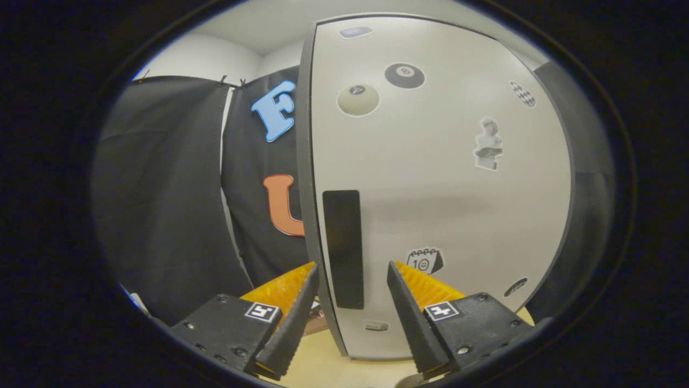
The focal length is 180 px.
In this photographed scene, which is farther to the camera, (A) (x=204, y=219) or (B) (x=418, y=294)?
(A) (x=204, y=219)

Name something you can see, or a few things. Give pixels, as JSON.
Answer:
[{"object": "black billiard-ball sticker", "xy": [404, 76]}, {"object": "pale floor", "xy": [321, 362]}, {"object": "pale grey shoe cabinet door", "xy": [441, 176]}, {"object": "small calendar sticker", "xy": [426, 260]}]

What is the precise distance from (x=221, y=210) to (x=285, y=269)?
480 millimetres

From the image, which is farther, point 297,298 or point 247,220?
point 247,220

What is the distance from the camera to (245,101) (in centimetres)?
79.4

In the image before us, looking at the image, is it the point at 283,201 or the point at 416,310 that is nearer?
the point at 416,310

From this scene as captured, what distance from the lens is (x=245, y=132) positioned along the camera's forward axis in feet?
2.555

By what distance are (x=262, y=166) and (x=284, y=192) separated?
0.199 m

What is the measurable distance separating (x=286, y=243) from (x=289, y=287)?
651mm

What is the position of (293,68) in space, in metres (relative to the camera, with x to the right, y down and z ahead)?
(-0.300, -0.835, 0.728)

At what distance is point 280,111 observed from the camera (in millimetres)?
754

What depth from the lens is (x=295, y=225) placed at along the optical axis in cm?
67.9

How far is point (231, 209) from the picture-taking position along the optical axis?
76.3 cm

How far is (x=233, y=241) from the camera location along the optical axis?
0.780 meters

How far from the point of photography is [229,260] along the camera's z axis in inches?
28.65

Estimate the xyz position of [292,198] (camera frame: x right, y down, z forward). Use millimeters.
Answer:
(-208, 19, 690)

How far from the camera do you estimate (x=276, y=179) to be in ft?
2.349

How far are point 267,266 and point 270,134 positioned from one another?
0.736m
